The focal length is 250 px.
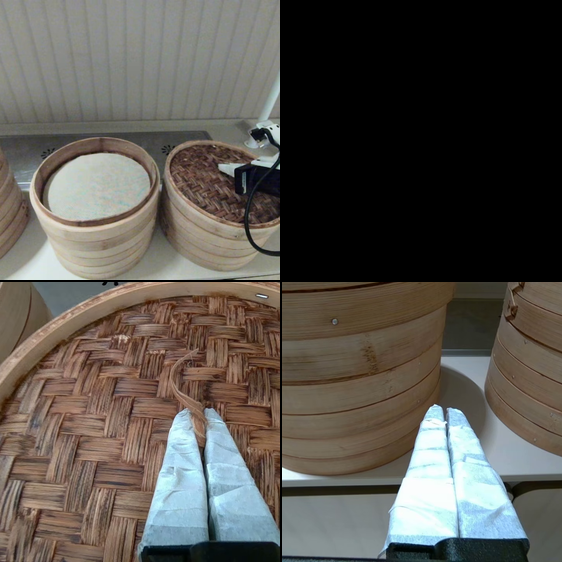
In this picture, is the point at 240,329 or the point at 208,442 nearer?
the point at 208,442

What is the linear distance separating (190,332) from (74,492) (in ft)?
0.42

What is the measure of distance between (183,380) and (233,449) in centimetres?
7.3

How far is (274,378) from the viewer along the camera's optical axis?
0.15 m

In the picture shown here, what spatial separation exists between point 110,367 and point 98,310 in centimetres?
5.1

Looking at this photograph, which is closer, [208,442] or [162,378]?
[208,442]

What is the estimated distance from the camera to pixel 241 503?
0.07 meters

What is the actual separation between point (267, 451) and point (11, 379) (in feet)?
0.56

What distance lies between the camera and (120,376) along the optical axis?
0.17m

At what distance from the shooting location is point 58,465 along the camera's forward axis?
0.15 meters

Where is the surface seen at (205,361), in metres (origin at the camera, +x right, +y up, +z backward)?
(0.043, 0.040, -0.162)

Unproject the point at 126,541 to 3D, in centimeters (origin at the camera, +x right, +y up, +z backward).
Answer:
(-0.6, -5.7, -12.3)

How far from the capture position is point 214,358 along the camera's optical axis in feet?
0.53

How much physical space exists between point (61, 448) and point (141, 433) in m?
0.05

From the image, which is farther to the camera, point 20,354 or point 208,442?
point 20,354

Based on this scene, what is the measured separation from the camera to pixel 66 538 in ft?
0.43

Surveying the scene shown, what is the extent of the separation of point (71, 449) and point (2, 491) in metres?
0.04

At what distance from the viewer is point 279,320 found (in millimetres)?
168

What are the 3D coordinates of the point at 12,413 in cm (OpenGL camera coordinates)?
(-8.2, 0.5, -17.6)

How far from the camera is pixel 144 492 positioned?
132 millimetres

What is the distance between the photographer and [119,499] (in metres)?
0.13
